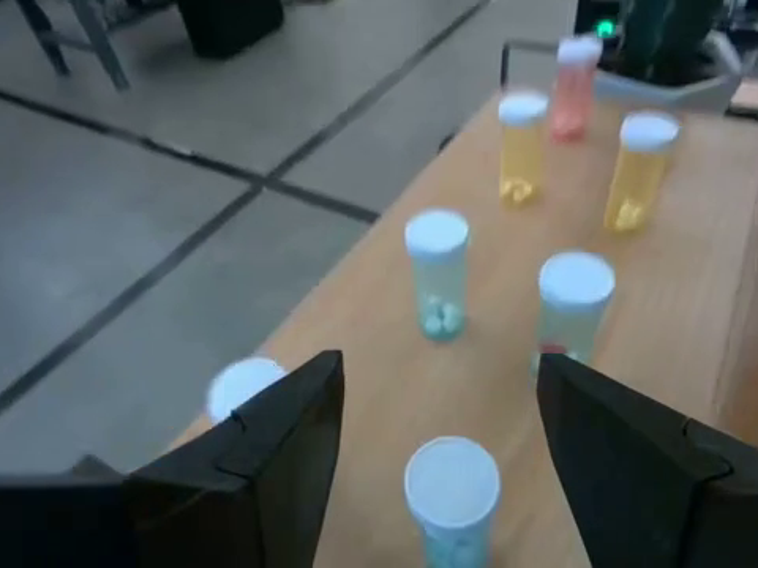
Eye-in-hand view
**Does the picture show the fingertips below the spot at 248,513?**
No.

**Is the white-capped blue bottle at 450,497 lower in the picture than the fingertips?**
Yes.

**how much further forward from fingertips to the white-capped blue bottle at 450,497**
2.5 cm.

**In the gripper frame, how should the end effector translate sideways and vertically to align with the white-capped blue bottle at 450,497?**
Right: 0.4 cm; down: 5.5 cm.

